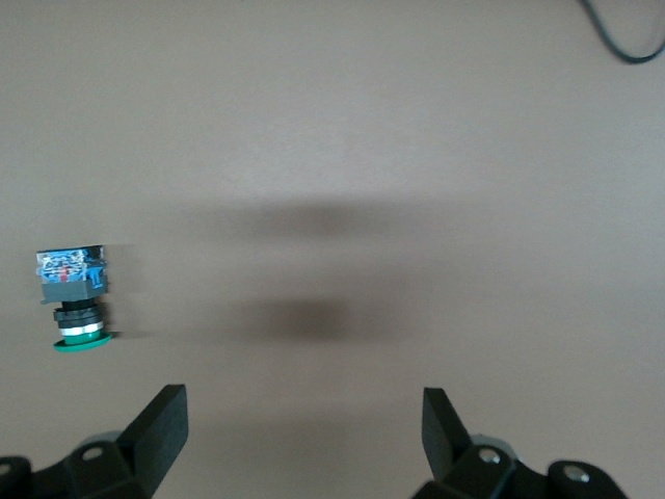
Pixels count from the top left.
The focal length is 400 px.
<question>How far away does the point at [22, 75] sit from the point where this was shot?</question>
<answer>Measured from the camera, the point at [22, 75] is 300 millimeters away.</answer>
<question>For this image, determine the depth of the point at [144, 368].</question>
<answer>Along the camera's viewing axis, the point at [144, 368] is 336 millimeters out.</answer>
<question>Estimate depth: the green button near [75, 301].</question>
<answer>The green button near [75, 301] appears at a camera distance of 300 millimeters.</answer>
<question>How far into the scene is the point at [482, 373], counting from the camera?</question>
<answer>Along the camera's viewing axis, the point at [482, 373] is 348 millimeters out.</answer>
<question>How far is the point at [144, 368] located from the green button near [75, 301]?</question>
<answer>As the crow flies, the point at [144, 368] to the green button near [75, 301] is 79 millimeters.</answer>
